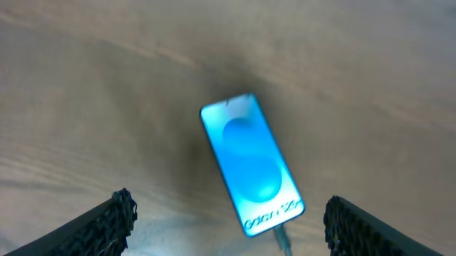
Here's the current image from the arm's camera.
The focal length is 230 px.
Tool tip moves 30 centimeters along its heading. Still short of the phone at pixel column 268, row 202 afterwards?
No.
Tell me whether the phone is left or right of the end effector.
Right.
